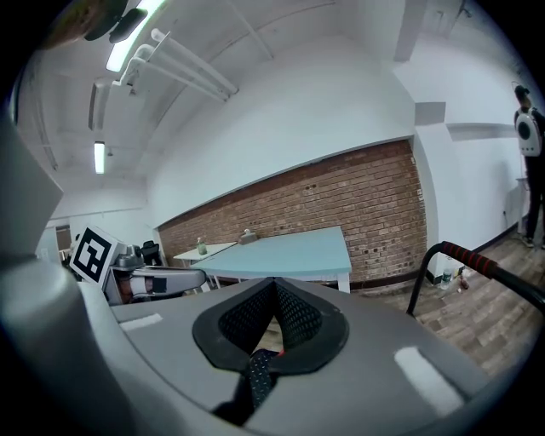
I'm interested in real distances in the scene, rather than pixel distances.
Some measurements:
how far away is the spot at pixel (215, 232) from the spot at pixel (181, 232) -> 3.6ft
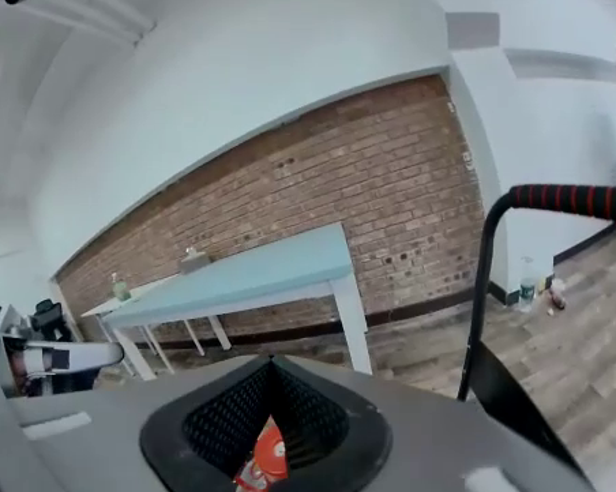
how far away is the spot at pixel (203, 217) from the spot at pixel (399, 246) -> 4.0ft
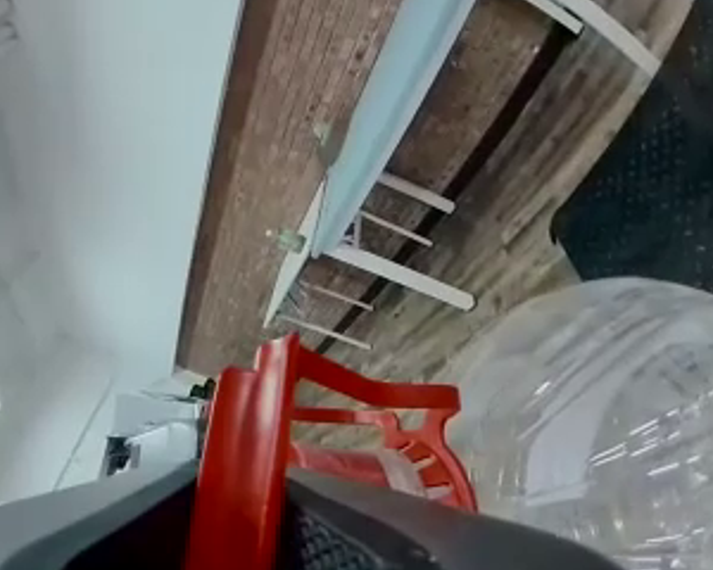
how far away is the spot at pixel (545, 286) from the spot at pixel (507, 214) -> 1.4ft
